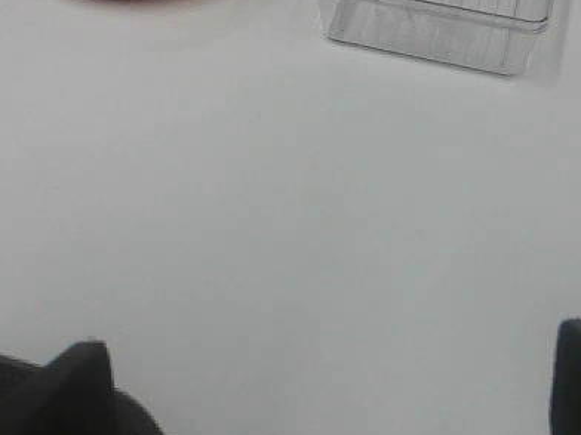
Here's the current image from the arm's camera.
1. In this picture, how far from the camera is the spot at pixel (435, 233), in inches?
15.0 in.
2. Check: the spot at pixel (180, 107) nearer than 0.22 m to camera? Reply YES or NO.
NO.
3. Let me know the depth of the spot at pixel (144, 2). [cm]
47.4 cm.
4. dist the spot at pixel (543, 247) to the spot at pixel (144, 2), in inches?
11.3 in.
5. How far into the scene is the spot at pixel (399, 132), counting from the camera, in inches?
16.3 in.
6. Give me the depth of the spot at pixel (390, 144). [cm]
41.1 cm.
